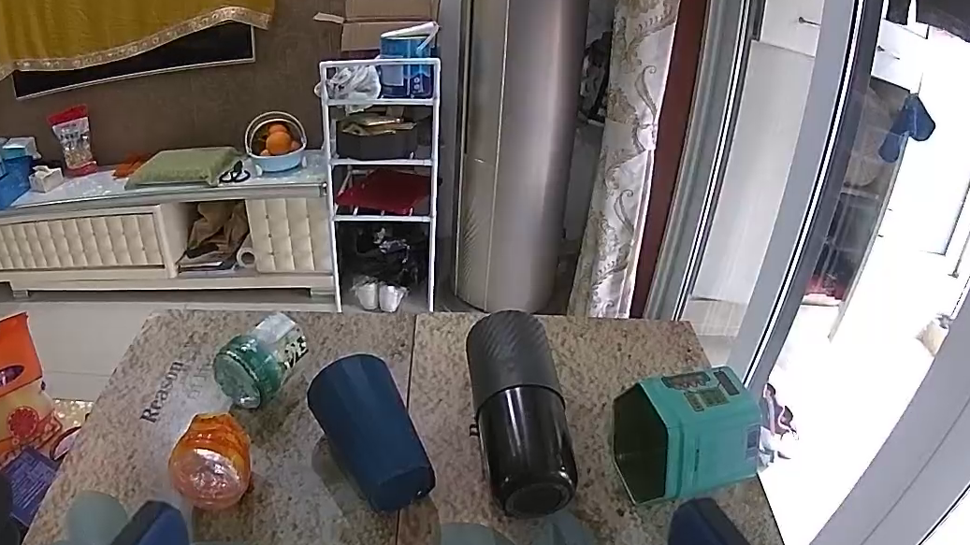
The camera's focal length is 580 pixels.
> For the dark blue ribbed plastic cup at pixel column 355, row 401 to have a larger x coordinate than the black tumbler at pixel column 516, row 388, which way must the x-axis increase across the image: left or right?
left
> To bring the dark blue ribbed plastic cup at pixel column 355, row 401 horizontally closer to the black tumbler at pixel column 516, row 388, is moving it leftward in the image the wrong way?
yes
